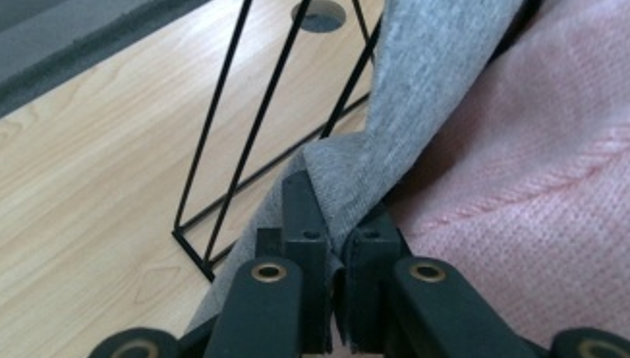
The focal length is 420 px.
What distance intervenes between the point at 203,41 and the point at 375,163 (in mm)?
301

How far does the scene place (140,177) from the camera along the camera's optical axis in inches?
10.79

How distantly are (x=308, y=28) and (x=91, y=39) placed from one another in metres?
1.085

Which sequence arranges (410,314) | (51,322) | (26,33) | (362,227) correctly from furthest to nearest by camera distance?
(26,33)
(51,322)
(362,227)
(410,314)

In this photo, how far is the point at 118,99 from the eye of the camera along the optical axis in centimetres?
31.0

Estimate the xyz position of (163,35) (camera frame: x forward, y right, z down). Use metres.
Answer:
(0.351, -0.131, -0.123)

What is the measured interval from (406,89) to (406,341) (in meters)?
0.050

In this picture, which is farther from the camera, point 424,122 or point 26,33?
point 26,33

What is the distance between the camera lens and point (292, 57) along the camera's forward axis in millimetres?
346

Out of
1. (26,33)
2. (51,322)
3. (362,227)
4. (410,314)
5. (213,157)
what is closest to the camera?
(410,314)

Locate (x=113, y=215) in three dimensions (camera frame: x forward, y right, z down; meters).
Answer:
(0.258, -0.129, 0.023)

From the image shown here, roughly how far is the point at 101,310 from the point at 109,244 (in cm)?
4.0

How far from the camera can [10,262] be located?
0.236m

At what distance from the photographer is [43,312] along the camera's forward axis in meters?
0.222

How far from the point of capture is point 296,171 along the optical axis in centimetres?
12.9

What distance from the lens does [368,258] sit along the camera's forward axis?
3.17 inches

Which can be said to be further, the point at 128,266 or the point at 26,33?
the point at 26,33

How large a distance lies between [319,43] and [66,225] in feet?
0.786

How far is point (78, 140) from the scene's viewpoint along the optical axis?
0.287 meters

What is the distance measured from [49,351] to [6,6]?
147.0 centimetres

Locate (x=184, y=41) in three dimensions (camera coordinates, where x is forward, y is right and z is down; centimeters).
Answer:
(34.9, -11.1, -11.7)

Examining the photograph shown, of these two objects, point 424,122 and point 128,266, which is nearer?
point 424,122

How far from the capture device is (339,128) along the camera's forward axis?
1.009ft
